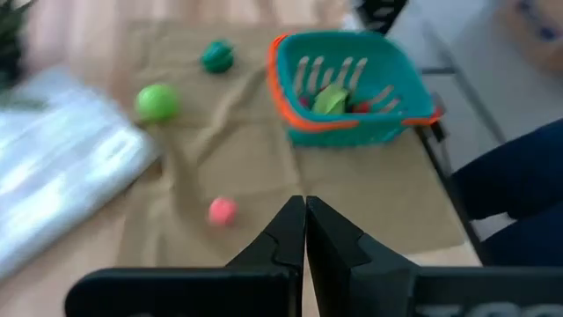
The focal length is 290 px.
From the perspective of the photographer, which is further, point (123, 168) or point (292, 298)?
point (123, 168)

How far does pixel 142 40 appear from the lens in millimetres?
468

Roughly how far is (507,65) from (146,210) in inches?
120.58

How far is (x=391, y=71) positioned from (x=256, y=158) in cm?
27.0

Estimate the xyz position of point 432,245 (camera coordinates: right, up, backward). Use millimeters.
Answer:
(211, -119, -401)

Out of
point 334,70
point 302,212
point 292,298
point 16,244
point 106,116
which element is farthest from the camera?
point 334,70

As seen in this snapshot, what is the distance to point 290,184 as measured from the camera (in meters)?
0.397

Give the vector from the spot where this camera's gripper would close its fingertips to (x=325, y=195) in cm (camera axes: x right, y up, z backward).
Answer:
(4.8, -2.9, -29.1)

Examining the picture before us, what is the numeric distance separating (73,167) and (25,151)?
5.5 centimetres

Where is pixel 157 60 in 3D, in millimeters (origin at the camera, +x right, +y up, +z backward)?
(-202, 162, -455)

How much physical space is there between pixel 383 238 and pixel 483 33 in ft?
10.044

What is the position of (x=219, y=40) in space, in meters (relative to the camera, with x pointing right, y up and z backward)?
(-0.100, 0.187, -0.443)

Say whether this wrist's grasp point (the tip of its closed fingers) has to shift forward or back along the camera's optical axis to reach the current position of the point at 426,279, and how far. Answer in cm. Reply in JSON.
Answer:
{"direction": "back", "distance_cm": 7.5}

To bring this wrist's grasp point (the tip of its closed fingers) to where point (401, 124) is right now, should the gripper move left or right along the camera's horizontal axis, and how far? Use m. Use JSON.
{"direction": "right", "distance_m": 0.151}

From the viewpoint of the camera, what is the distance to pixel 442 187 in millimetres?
455

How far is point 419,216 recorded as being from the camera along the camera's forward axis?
41.9 cm

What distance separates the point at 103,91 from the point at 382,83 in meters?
0.440

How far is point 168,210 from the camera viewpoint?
33.1 centimetres

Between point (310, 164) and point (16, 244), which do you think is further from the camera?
point (310, 164)

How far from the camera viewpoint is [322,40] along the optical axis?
42.5 cm

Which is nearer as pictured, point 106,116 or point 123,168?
point 123,168

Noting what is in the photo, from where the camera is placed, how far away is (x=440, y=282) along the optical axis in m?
0.035

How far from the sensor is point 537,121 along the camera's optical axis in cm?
209.9

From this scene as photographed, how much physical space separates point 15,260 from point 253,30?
48.2cm

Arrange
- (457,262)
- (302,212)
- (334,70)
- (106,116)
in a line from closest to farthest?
(302,212), (106,116), (457,262), (334,70)

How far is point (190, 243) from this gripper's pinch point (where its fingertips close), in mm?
258

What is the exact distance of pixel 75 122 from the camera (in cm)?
34.8
